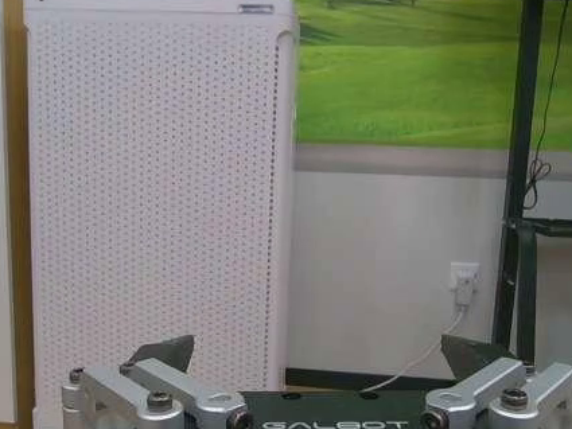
How far from the camera would you say the television stand at (521, 137) is in meters?
1.4 metres

what depth is the surface at (524, 10) at
Give it in meters.
1.4 metres

Is the surface at (43, 195) further back in the scene than the surface at (454, 265)? Reply YES or NO.
NO

Can you tell me whether the appliance at (156, 183) or the surface at (347, 318) is closer to the camera?
The appliance at (156, 183)

Can you estimate how far the television stand at (521, 137) is from the appliance at (156, 183) in meters?
1.0 metres

Depth reading at the surface at (59, 199) in meters?
1.2 metres

Please report the distance between the lens and the surface at (117, 191). Give it in meters.
1.2 metres

